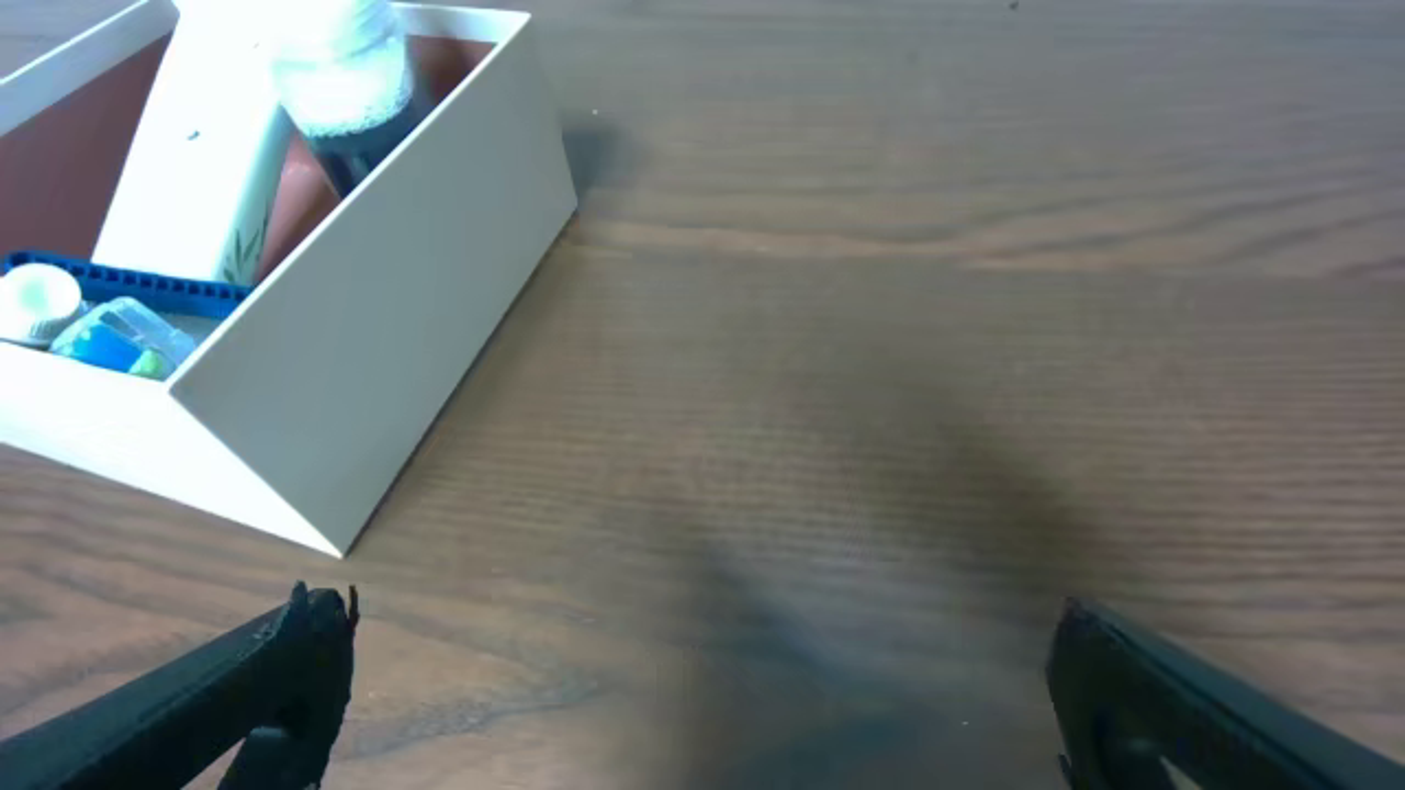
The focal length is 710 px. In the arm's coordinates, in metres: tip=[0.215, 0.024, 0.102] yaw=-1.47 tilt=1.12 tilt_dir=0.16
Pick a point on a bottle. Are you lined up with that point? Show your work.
Bottle: at (339, 47)
Going straight down, the gripper lands: below the picture
Gap right in the picture ≈ -0.115 m
Gap up in the picture ≈ 0.193 m
Picture right, in the arm's axes = (cos(yaw), sin(yaw)) = (cos(-1.47), sin(-1.47)) = (0.101, -0.995)
Picture up, in the arm's axes = (-sin(yaw), cos(yaw)) = (0.995, 0.101)
Move = gap right * picture right + gap up * picture up = -0.115 * (0.101, -0.995) + 0.193 * (0.995, 0.101) = (0.180, 0.134) m
Target = tip + move = (0.215, 0.024) + (0.180, 0.134) = (0.395, 0.158) m
Distance to move = sqrt(0.180^2 + 0.134^2) = 0.224 m
Lined up (within 0.02 m)? 0.224 >= 0.02, so no
